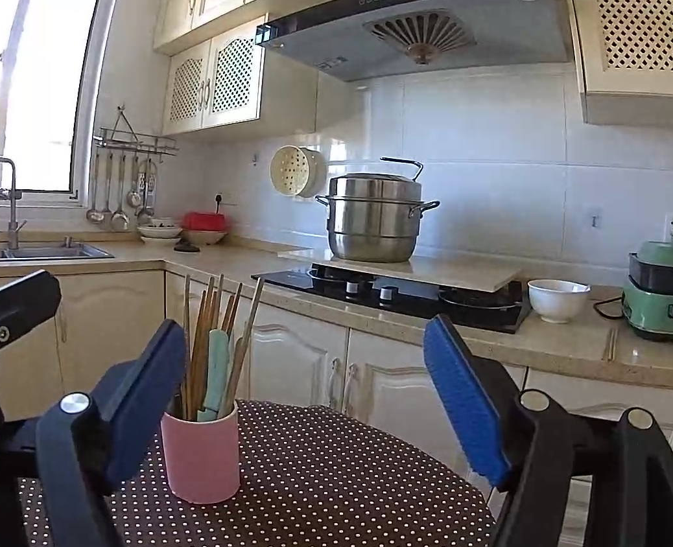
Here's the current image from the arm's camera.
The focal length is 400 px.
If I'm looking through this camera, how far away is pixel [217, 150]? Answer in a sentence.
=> From the viewpoint of this photo, pixel [217, 150] is 79.8 in away.
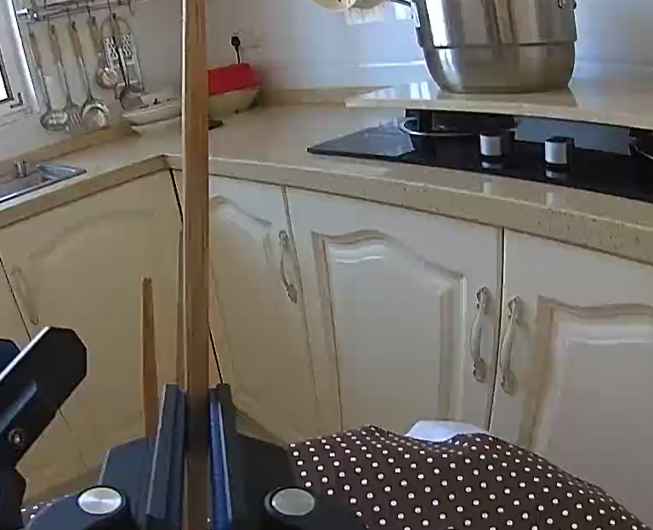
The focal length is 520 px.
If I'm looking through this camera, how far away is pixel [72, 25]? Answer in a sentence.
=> From the viewpoint of this photo, pixel [72, 25] is 55.0 in away.
